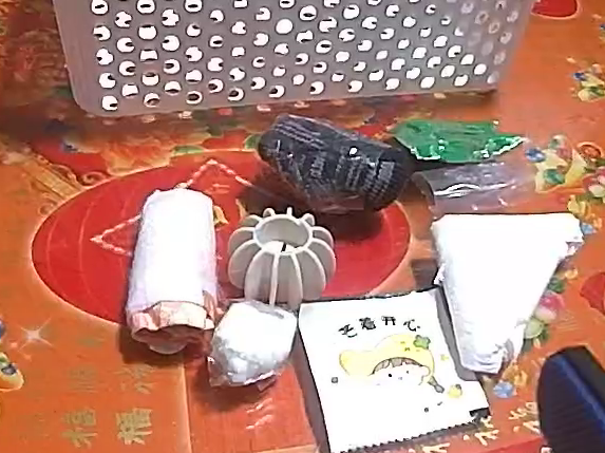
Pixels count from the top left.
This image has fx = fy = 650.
[request] For a person standing where the camera is and facing the same way, which hand, right or left, is nearer to the rolled pink-white towel at (172, 272)? Return JSON.
[reply] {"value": "left"}
[request] Suppose the image is mirrored top-to-bottom; is the green packet at (455, 137) then positioned higher in it than the white cartoon packet at (392, 378)? Return JSON.
[reply] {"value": "no"}
